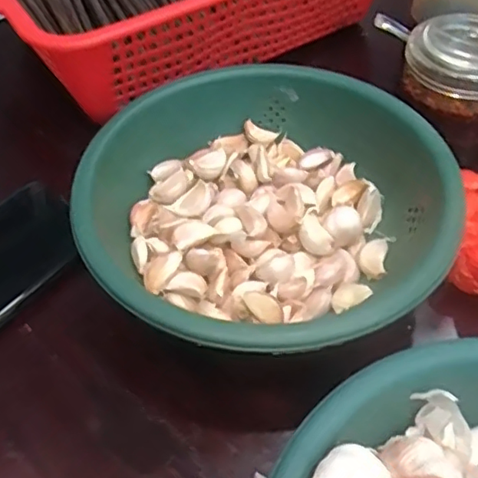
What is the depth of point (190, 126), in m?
0.349
